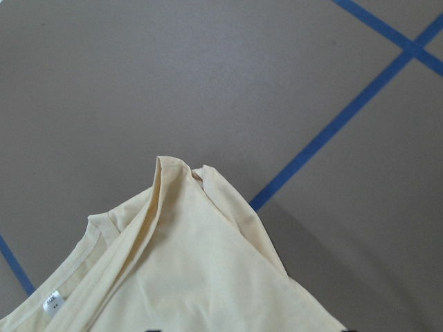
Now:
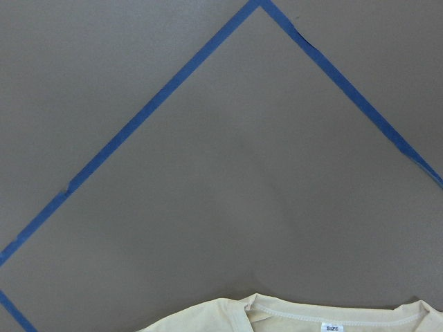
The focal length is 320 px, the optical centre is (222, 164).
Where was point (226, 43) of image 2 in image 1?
[376, 99]
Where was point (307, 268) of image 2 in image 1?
out of view
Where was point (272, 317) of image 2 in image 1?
out of view
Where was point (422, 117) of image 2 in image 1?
out of view
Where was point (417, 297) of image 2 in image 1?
out of view
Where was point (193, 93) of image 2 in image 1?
[339, 156]
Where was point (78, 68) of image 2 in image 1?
[205, 134]
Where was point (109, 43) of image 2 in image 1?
[239, 107]
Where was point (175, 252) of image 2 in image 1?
out of view
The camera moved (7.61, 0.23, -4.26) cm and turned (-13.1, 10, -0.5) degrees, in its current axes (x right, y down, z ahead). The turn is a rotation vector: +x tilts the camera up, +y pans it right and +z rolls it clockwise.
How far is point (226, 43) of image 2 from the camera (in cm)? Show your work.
In image 1: (376, 99)
Lens distortion: small
Without the rotation = (376, 99) rotated by (13.1, -10, 0.5) degrees = (321, 26)
Shift in x = 321 − 226 = 95 px
Pixels from centre = 321 − 222 = 99 px
Depth = (focal length × move right − pixels from centre × move ahead) ÷ shift = (320 × 7.61 − 99 × (-4.26)) ÷ 95 = (2435.2 − (-421.74)) ÷ 95 = 2856.94 ÷ 95 = 30.1 cm
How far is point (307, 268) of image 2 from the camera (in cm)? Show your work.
In image 1: out of view, so can't triangulate
Estimated depth ≈ 30.3 cm
